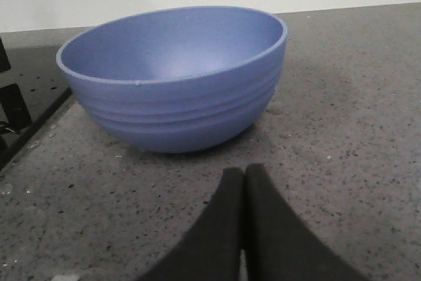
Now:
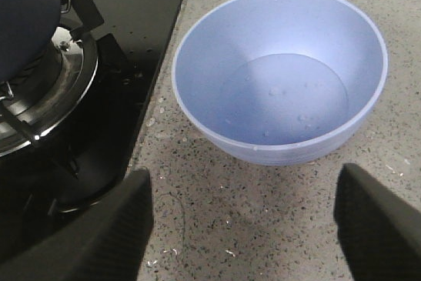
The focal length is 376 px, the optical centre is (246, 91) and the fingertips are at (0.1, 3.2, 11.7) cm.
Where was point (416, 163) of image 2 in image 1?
[335, 153]
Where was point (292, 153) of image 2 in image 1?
[181, 92]
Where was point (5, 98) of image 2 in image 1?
out of view
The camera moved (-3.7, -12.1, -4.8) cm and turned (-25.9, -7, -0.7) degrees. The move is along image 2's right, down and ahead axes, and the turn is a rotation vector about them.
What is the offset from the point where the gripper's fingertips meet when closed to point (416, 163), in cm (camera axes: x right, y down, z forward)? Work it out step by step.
In image 1: (335, 153)
Lens distortion: small
Without the rotation = (335, 153) rotated by (25.9, 7, 0.7) degrees = (390, -20)
Parallax in y = -20 − 163 = -183 px
Pixels from centre = -20 − 91 = -111 px
Depth = (focal length × move down − pixels from centre × move ahead) ÷ parallax = (376 × (-12.1) − (-111) × (-4.8)) ÷ (-183) = (-4549.6 − 532.8) ÷ (-183) = -5082.4 ÷ (-183) = 27.8 cm
Right of the camera ≈ 12.4 cm
Down from the camera ≈ 5.3 cm
From the fingertips = (right, down, depth) − fingertips = (12.4, 5.3, 27.8) − (0.1, 3.2, 11.7) = (12.3, 2.1, 16.1) cm
Is that point where the fingertips would close? no
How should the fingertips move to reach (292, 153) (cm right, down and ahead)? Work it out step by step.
In image 1: (181, 92)
Lens distortion: small
Without the rotation = (181, 92) rotated by (25.9, 7, 0.7) degrees = (225, -90)
Parallax in y = -90 − 153 = -243 px
Pixels from centre = -90 − 91 = -181 px
Depth = (focal length × move down − pixels from centre × move ahead) ÷ parallax = (376 × (-12.1) − (-181) × (-4.8)) ÷ (-243) = (-4549.6 − 868.8) ÷ (-243) = -5418.4 ÷ (-243) = 22.3 cm
Right of the camera = (x − centre x) × depth ÷ focal length = (292 − 246) × 22.3 ÷ 376 = 2.7 cm
Down from the camera = (y − centre y) × depth ÷ focal length = (153 − 91) × 22.3 ÷ 376 = 3.7 cm
From the fingertips = (right, down, depth) − fingertips = (2.7, 3.7, 22.3) − (0.1, 3.2, 11.7) = (2.6, 0.5, 10.6) cm
Is that point where the fingertips would close? no
